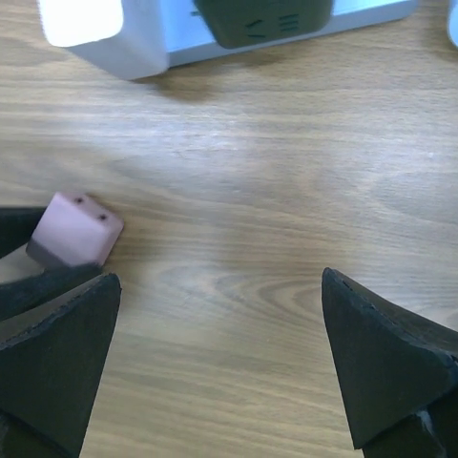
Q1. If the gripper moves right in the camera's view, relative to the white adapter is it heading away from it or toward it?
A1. away from it

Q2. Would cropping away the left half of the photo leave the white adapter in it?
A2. no

